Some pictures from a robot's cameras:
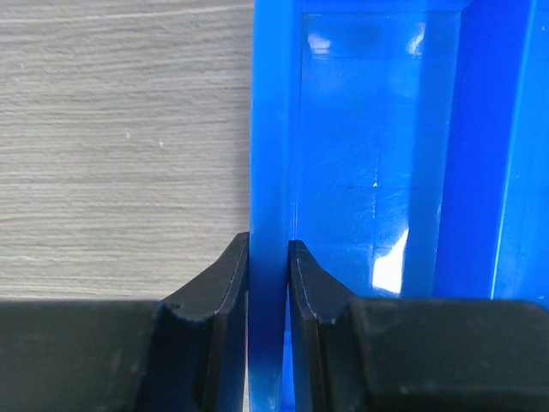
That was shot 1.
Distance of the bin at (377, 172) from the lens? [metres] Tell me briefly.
Its depth is about 0.171 meters.
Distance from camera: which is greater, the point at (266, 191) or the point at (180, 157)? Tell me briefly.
The point at (180, 157) is further.
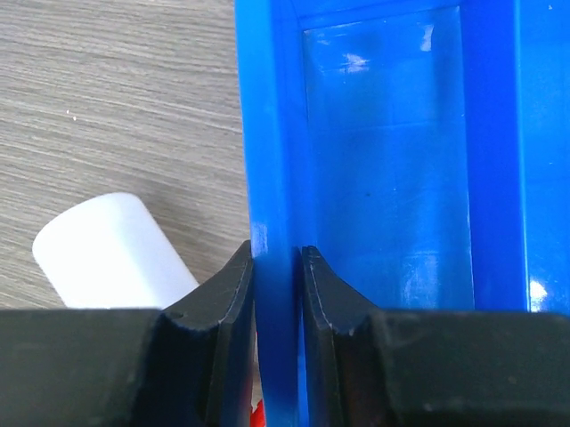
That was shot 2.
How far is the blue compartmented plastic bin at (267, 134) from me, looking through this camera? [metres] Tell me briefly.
That's 0.110 meters.
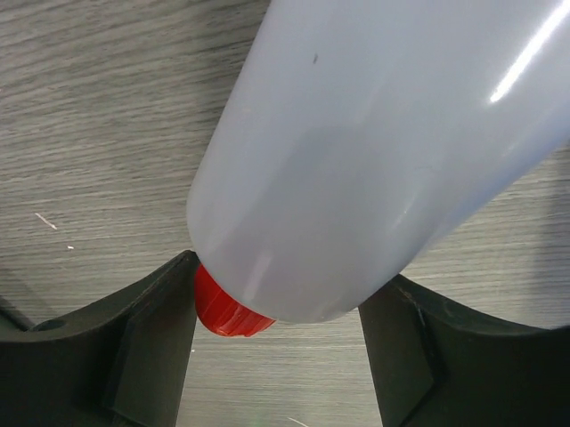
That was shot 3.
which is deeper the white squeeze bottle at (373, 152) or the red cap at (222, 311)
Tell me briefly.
The red cap is deeper.
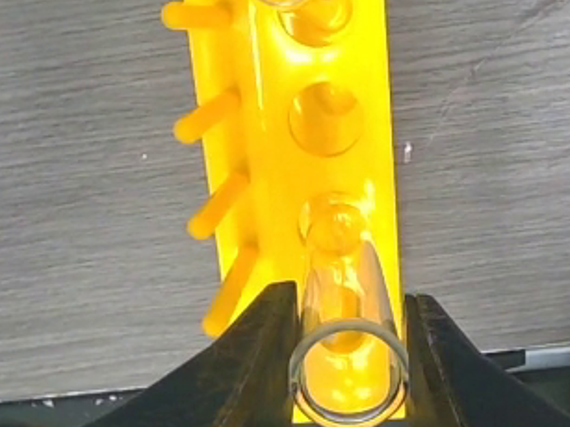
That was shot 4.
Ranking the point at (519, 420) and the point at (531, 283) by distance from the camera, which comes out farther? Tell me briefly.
The point at (531, 283) is farther.
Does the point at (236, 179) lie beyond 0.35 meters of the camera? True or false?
False.
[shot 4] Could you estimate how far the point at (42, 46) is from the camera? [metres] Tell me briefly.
Looks like 0.307 meters.
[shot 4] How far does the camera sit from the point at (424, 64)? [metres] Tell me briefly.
It's 0.291 meters away.
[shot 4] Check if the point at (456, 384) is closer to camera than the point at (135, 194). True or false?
True.
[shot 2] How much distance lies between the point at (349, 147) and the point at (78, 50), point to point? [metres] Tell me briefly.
roughly 0.181 meters
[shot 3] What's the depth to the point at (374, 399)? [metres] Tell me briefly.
0.239 meters.
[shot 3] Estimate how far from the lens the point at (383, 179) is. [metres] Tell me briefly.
Approximately 0.070 meters.
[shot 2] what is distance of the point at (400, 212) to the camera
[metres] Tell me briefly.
0.178 meters from the camera.
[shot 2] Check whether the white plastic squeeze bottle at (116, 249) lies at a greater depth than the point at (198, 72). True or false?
False.
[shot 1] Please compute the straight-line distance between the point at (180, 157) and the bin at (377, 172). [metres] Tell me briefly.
approx 0.111 meters
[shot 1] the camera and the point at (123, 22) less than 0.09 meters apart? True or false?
False.
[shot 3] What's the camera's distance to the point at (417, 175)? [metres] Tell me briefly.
The depth is 0.069 meters.
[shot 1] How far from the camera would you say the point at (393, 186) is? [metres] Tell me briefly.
Roughly 0.172 meters.
